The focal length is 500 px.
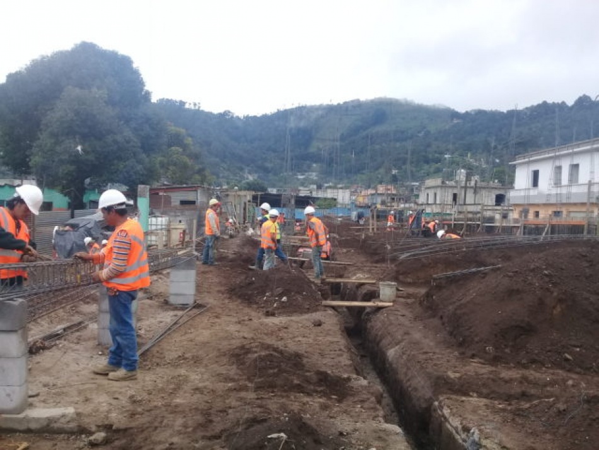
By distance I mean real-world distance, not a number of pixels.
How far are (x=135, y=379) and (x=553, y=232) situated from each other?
2045 cm

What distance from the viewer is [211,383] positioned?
16.5ft

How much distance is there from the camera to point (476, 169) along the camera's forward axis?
5109cm

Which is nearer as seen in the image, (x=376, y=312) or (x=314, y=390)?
(x=314, y=390)

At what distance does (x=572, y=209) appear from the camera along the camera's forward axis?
27812 mm

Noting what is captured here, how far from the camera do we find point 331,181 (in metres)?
57.0

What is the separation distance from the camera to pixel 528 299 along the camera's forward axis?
23.1 feet

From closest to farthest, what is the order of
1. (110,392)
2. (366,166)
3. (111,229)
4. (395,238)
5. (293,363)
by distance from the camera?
(110,392)
(293,363)
(111,229)
(395,238)
(366,166)

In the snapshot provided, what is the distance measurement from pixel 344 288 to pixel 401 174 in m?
41.7

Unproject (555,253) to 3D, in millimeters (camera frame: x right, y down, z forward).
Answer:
(4812, 533, 9453)

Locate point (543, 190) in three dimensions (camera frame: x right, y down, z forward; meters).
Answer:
(15.77, -2.20, 32.59)

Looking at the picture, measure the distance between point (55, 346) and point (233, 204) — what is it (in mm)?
25845

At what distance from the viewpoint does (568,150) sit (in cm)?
2981

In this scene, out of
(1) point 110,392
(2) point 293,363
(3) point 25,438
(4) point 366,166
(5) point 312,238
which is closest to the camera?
(3) point 25,438

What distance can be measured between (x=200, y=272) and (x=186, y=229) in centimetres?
663

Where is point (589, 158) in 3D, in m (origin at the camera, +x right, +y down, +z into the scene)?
(16.04, -3.69, 27.81)

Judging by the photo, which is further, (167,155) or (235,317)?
(167,155)

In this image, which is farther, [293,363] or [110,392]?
[293,363]

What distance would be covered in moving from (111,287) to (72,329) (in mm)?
2145

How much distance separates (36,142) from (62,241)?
49.2 feet

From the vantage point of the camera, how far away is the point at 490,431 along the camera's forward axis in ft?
14.9

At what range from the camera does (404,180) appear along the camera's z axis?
47.2m

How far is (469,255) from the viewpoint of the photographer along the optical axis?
44.1 ft
